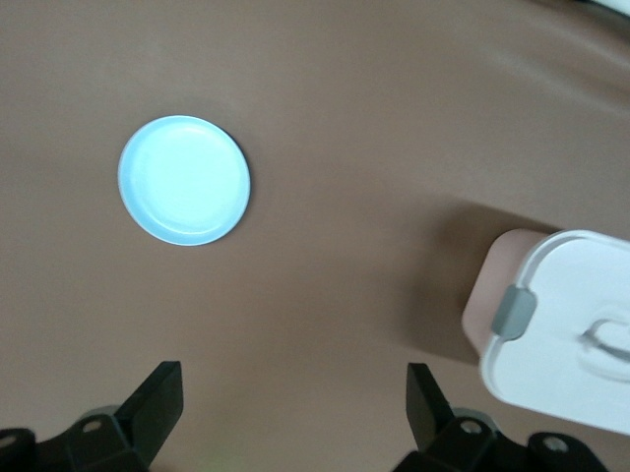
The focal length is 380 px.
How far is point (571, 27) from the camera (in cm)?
52.9
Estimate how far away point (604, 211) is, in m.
0.592
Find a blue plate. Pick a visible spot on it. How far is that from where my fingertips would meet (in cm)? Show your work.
Where the fingertips would meet: pixel (294, 384), depth ≈ 16.4 cm
Blue plate: pixel (182, 169), depth ≈ 55.1 cm
Forward = object depth - fingertip depth = 55.1 - 16.4 = 38.7 cm
Right of the fingertips ≈ -18.6 cm
Down from the fingertips ≈ -16.5 cm
Distance = sqrt(forward^2 + right^2 + down^2) = sqrt(38.7^2 + (-18.6)^2 + (-16.5)^2) = 46.0 cm
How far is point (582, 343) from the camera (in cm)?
47.0
